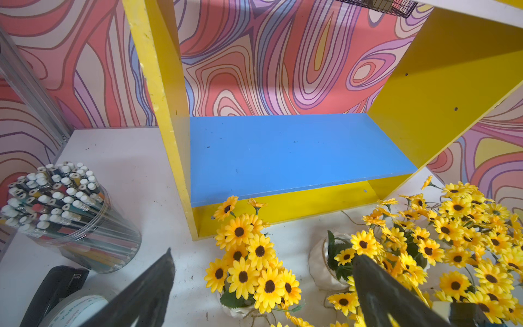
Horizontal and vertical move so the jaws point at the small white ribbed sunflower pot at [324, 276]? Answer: right 11.2 centimeters and down 23.7 centimeters
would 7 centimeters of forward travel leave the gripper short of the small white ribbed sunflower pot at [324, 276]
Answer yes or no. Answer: yes
